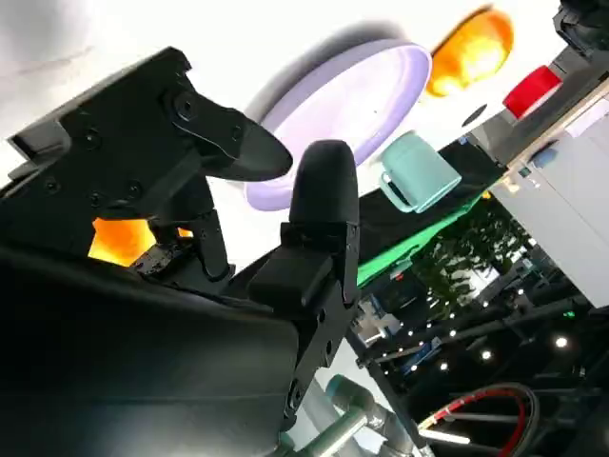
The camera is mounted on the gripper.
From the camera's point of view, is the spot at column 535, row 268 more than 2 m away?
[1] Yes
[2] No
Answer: 1
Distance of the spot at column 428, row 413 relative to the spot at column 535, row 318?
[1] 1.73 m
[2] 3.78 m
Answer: 1
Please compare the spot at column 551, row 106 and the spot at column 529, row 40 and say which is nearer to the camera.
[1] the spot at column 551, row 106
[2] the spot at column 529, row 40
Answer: 2
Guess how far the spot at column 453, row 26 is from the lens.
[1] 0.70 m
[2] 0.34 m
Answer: 2
